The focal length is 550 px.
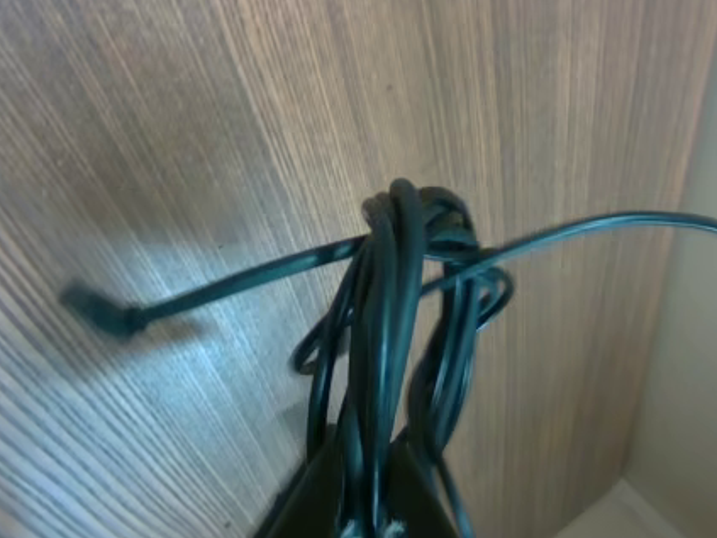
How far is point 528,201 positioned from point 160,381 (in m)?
0.29

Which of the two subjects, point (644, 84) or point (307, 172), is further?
point (644, 84)

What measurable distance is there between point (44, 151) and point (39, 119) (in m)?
0.01

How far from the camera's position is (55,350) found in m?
0.28

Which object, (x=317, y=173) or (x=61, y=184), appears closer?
(x=61, y=184)

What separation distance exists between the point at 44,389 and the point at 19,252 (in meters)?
0.08

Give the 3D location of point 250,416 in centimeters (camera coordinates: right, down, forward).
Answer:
(-7.5, 10.2, 38.1)

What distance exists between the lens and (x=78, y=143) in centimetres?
24.2

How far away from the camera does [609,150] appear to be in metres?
0.44

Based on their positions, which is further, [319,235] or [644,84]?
[644,84]

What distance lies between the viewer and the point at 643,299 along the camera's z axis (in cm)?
61.2

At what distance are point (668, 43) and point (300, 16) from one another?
310mm

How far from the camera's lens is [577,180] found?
441 millimetres

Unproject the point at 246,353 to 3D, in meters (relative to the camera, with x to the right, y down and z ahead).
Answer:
(-0.071, 0.054, 0.351)

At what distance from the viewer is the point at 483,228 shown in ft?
1.34

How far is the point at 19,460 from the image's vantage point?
0.999 feet

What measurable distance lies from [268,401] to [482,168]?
21.8 cm

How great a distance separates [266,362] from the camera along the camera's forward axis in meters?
0.36

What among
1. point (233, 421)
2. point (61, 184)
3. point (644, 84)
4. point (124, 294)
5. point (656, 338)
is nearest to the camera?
point (61, 184)

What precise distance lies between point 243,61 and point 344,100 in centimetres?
6.0

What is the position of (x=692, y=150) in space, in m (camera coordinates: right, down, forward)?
(0.315, -0.112, 0.510)

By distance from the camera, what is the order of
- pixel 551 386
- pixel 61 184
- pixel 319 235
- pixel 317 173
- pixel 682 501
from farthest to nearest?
1. pixel 682 501
2. pixel 551 386
3. pixel 319 235
4. pixel 317 173
5. pixel 61 184

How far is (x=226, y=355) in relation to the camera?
1.126 ft
